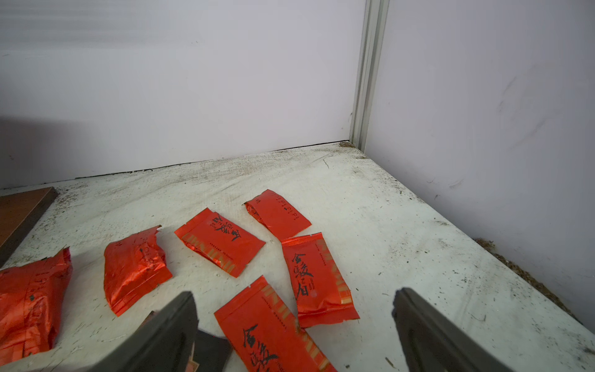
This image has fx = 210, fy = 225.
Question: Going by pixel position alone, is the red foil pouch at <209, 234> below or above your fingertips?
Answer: In the picture, the red foil pouch at <209, 234> is above the fingertips.

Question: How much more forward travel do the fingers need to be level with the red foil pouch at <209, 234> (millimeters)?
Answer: It's 146mm.

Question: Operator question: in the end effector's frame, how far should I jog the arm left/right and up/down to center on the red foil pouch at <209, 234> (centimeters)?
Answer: Move 10.9cm to the left and 8.7cm down.

